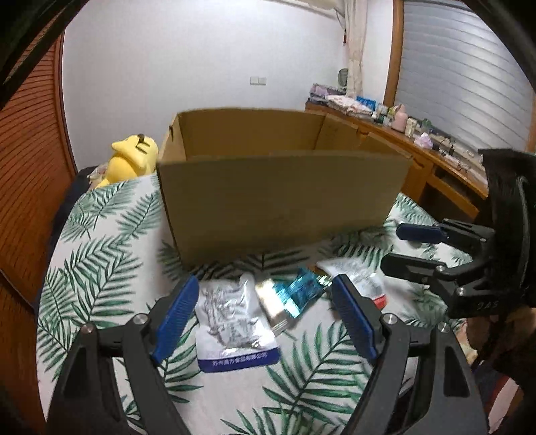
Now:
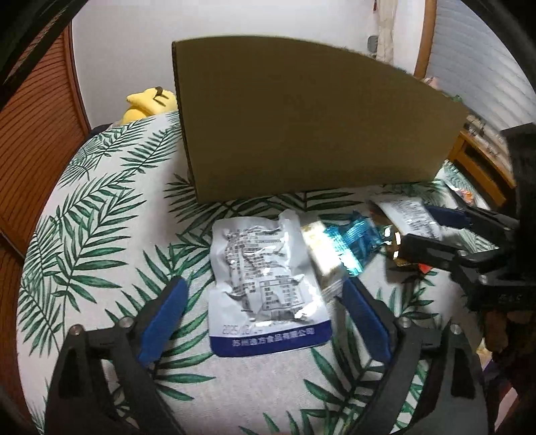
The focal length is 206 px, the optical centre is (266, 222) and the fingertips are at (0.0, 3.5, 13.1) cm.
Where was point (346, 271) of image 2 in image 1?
[288, 314]
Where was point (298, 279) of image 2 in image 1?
[254, 320]
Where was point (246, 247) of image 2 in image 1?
[217, 301]
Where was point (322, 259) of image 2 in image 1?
[270, 307]
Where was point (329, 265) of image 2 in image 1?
[276, 311]
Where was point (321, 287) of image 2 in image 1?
[271, 325]
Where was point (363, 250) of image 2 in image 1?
[300, 299]
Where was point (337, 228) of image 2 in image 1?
[282, 283]
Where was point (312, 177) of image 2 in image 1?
[272, 239]
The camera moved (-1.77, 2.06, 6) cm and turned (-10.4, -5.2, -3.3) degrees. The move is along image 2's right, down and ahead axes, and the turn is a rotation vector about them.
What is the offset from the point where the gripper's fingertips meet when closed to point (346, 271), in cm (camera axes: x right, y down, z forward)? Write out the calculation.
Same point in image 1: (288, 314)
Lens distortion: too large to triangulate
Depth by eye ≈ 11.8 cm
Right of the camera ≈ 5.0 cm
Down from the camera ≈ 3.1 cm
From the fingertips = (right, down, depth) - fingertips = (5.0, 3.1, 11.8) - (0.0, 3.5, 13.1) = (5.0, -0.4, -1.3) cm
Is that point where the fingertips would close? maybe
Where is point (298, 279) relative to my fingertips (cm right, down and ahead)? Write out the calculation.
Same point in image 1: (254, 320)
Lens distortion: too large to triangulate
Depth by eye ≈ 11.3 cm
Right of the camera = (x - centre x) * depth / focal length = (298 - 266) * 11.3 / 206 = 1.8 cm
Down from the camera = (y - centre y) * depth / focal length = (279 - 222) * 11.3 / 206 = 3.1 cm
From the fingertips = (right, down, depth) - fingertips = (1.8, 3.1, 11.3) - (0.0, 3.5, 13.1) = (1.8, -0.4, -1.8) cm
Is that point where the fingertips would close? yes
